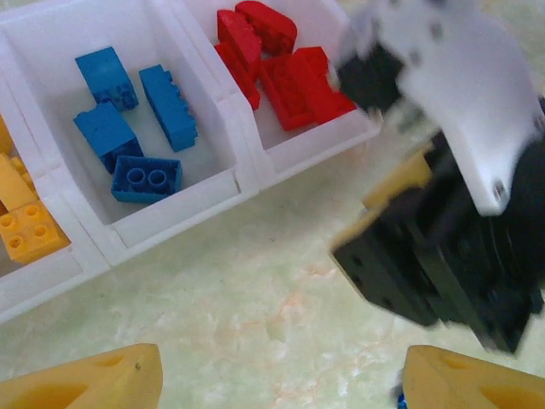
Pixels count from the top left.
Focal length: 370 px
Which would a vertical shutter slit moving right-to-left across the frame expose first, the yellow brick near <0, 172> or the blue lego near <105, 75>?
The blue lego
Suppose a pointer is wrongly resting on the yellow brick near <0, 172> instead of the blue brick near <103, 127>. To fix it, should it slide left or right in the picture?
Right
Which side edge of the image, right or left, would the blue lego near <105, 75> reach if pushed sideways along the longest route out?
Right
